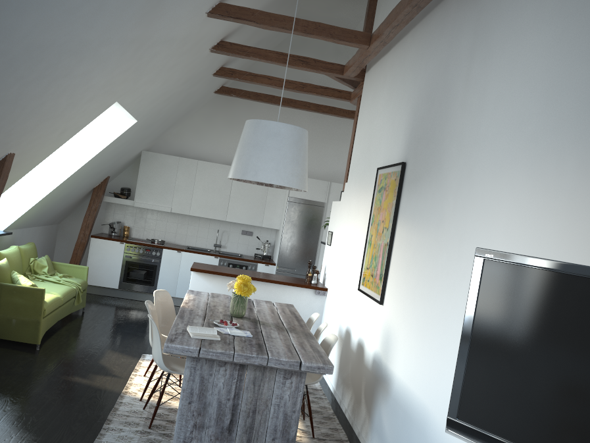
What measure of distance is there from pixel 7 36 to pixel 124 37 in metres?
1.40

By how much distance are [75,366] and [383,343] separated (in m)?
2.91

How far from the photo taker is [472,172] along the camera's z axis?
344 cm

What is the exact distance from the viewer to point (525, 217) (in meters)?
2.75

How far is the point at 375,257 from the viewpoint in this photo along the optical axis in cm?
513

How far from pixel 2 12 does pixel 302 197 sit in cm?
660

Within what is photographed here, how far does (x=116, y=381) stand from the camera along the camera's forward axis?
5230mm

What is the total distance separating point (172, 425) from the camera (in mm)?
4415

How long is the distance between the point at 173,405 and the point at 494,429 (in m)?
3.55

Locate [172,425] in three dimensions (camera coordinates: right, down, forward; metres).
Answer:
(-0.93, 1.55, 4.41)

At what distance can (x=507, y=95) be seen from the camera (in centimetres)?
315

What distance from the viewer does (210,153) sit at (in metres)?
9.95

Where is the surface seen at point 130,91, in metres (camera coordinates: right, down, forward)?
(-1.69, -1.34, 6.01)

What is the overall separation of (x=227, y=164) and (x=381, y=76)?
4376 millimetres

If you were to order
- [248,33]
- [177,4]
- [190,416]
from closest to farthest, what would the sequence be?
[190,416] < [177,4] < [248,33]

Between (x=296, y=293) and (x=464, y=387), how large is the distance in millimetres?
5248

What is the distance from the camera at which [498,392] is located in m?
1.84

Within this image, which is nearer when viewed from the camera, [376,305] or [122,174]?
[376,305]

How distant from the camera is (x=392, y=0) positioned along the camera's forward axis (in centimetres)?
623

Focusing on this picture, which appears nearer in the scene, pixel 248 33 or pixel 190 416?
pixel 190 416

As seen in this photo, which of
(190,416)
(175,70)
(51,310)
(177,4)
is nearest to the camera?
(190,416)

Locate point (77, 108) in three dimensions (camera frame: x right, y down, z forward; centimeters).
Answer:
(-197, -102, 527)

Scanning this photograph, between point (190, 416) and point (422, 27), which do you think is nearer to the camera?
point (190, 416)
